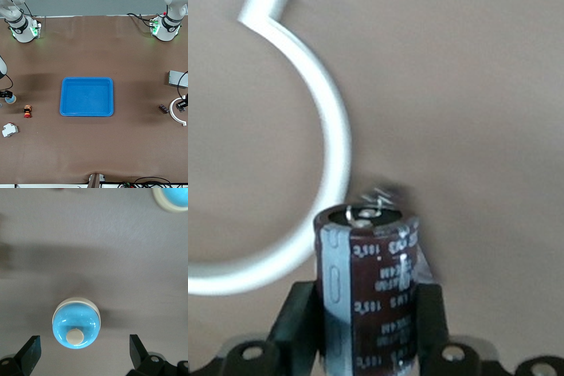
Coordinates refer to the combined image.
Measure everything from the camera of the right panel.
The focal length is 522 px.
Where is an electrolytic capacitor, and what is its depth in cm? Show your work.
Position in the image: (367, 297)
Endpoints: (319, 293), (415, 293)
Apparent span = 415 - 319 = 96 px
True span ≈ 2.7 cm
Depth = focal length × true span / apparent span = 522 × 2.7 / 96 = 14.7 cm
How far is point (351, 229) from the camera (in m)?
0.14
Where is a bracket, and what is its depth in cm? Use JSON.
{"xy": [339, 148], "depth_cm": 28.4}
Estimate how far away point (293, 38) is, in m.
0.29
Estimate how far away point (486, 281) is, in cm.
32.4
